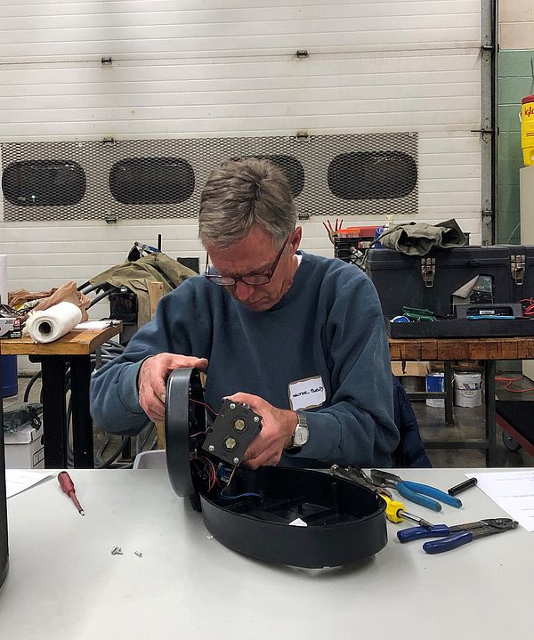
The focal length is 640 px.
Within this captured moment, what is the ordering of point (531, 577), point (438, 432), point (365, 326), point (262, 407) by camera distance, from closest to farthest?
1. point (531, 577)
2. point (262, 407)
3. point (365, 326)
4. point (438, 432)

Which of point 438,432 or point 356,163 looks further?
point 356,163

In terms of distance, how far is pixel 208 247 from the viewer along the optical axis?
1.24m

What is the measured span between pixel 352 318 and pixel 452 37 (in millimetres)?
3919

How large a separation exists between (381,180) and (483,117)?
33.7 inches

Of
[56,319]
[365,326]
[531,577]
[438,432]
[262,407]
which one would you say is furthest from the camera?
[438,432]

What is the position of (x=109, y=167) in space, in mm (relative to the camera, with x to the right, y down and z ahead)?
(-1161, -1125, 4699)

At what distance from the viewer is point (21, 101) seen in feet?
15.5

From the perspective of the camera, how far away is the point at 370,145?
15.1ft

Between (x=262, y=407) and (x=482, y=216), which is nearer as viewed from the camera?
(x=262, y=407)

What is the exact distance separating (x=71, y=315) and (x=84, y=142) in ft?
8.85

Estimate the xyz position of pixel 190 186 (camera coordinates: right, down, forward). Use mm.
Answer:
(-560, -983, 4680)

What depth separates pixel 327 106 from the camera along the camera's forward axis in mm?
4613

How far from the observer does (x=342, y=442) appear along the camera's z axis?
45.1 inches

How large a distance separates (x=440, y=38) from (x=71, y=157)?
2.81m

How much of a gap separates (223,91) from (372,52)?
3.63 feet

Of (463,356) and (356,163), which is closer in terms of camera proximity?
(463,356)

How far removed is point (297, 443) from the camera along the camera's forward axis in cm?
105

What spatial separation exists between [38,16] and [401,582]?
4.98m

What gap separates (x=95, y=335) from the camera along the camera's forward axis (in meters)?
2.47

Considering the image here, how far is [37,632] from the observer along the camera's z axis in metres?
0.71

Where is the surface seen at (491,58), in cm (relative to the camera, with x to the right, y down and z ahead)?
(160, -186, 453)

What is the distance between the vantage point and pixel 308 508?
956 millimetres
